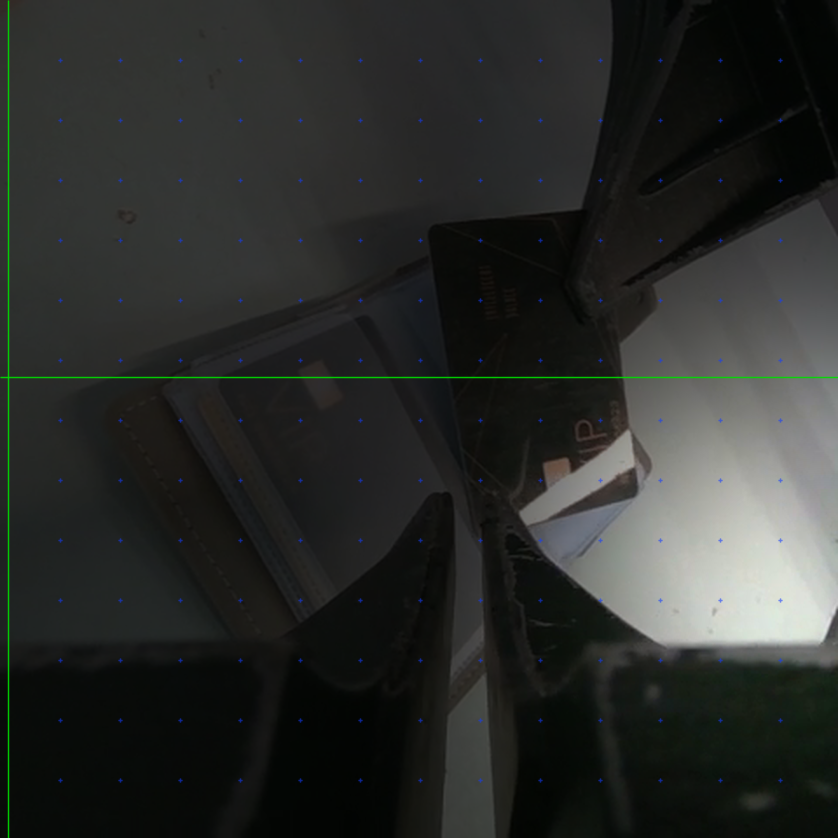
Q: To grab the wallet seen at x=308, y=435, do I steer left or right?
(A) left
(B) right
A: A
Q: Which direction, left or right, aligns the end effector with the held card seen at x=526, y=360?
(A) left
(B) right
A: B
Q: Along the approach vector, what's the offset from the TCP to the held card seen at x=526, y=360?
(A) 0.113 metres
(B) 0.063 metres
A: B
